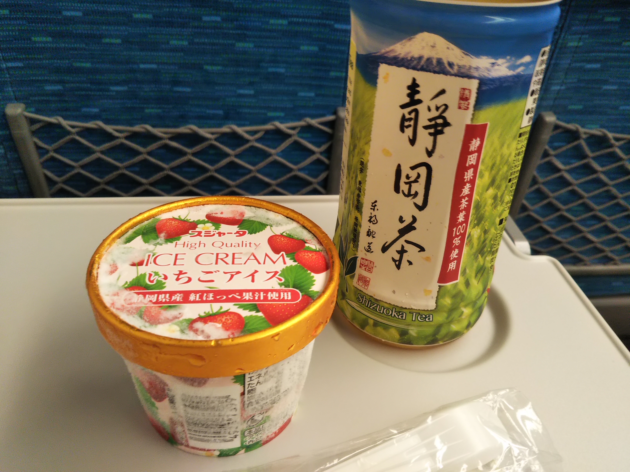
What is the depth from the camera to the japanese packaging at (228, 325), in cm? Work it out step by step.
Edges: (213, 197), (213, 456)
Physical size across the line of sight: about 8.7 cm
Size in the image = 456 - 197 = 259 px
Focal length: about 550 px
Depth = focal length * physical size / size in the image = 550 * 8.7 / 259 = 18.5 cm
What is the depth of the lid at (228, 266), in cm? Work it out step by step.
Edges: (86, 282), (339, 282)
Physical size across the line of sight: about 7.9 cm
Size in the image = 339 - 86 = 253 px
Depth = focal length * physical size / size in the image = 550 * 7.9 / 253 = 17.2 cm
